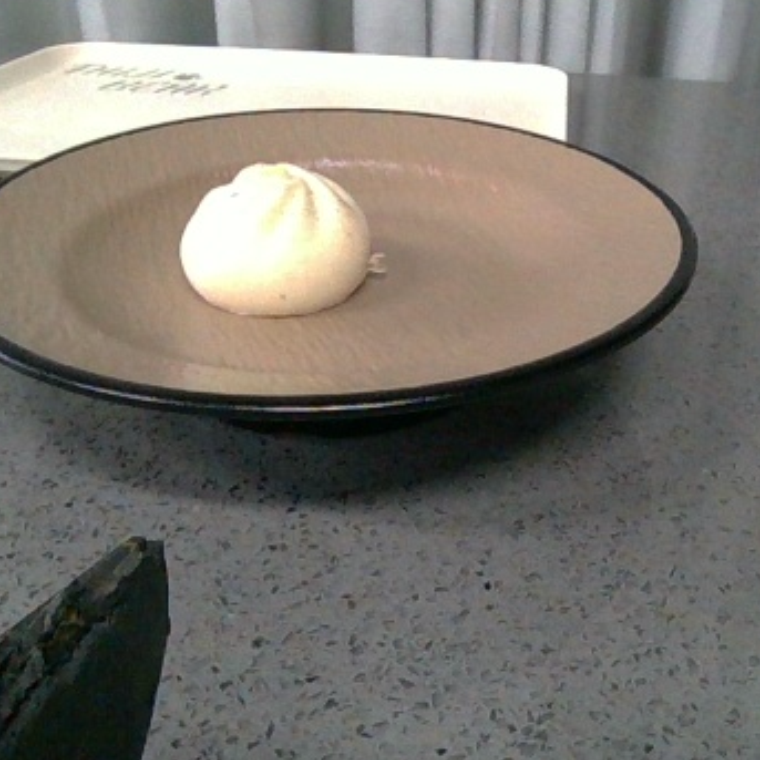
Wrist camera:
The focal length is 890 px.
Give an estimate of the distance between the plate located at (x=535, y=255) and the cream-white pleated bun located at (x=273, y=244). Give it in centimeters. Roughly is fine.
Around 9 cm
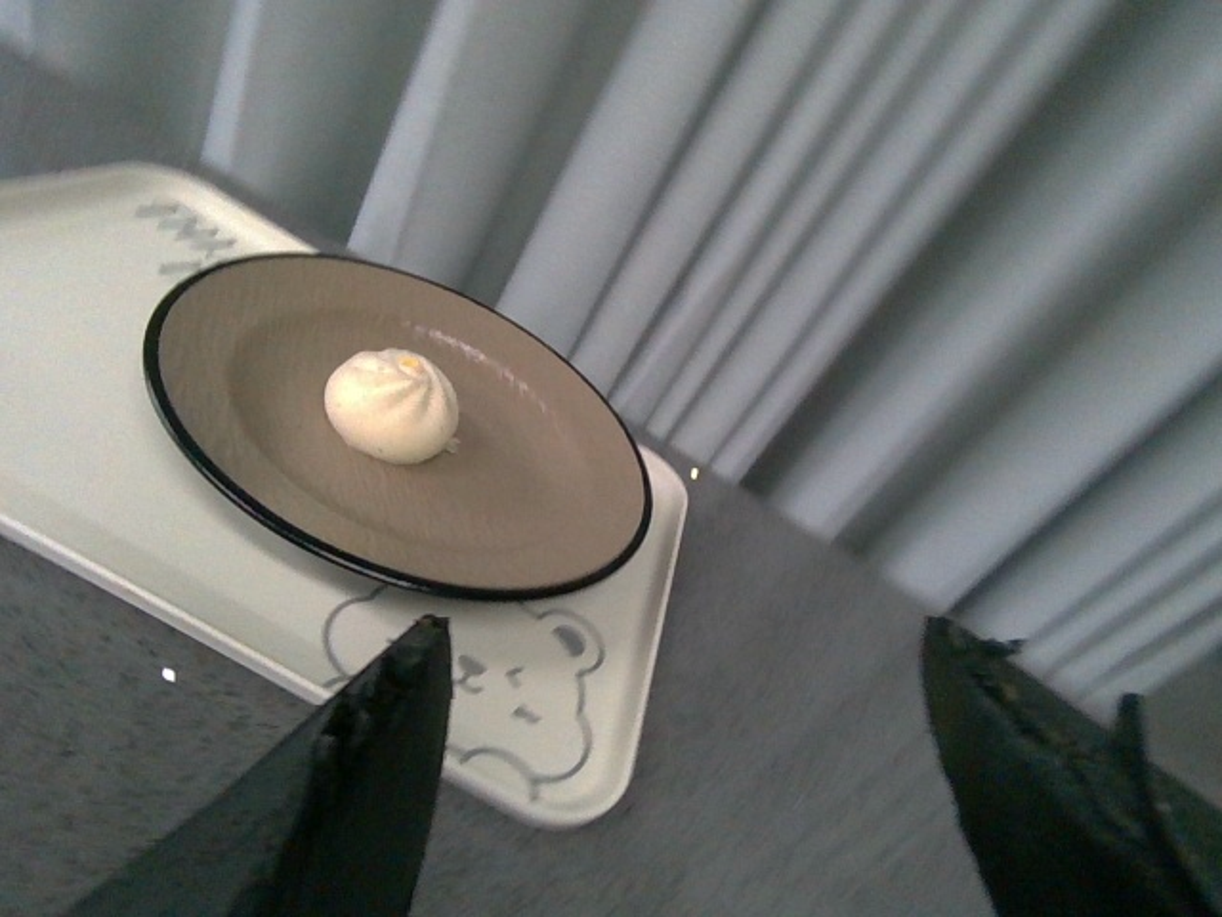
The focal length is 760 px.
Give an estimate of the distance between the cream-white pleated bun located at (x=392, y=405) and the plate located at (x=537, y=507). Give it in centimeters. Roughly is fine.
Around 8 cm
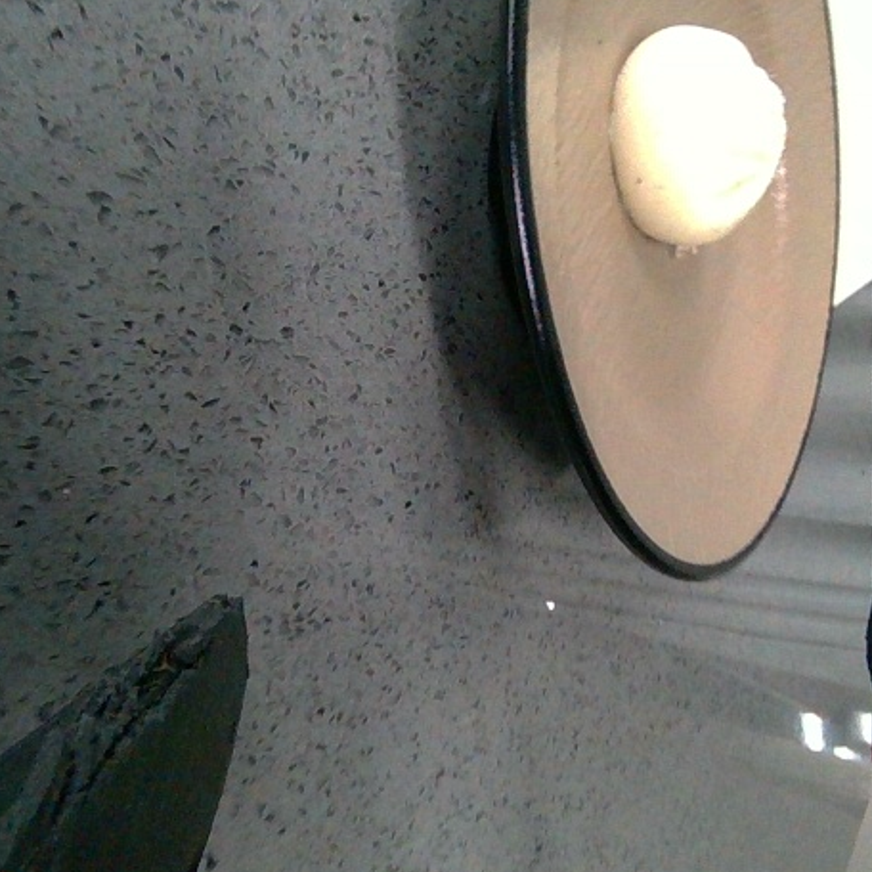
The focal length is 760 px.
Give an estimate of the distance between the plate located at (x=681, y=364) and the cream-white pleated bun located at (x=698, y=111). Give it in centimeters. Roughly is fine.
Around 8 cm
